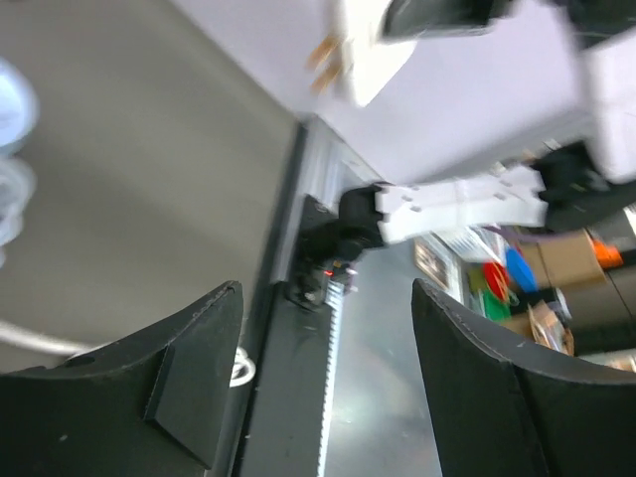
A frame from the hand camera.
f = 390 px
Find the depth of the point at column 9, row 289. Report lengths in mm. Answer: roughly 316 mm
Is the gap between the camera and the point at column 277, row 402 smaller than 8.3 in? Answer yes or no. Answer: no
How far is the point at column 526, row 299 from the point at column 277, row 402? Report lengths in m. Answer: roughly 3.700 m
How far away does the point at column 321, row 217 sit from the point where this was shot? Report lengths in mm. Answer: roughly 665 mm
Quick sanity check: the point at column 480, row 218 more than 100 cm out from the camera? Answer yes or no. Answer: no
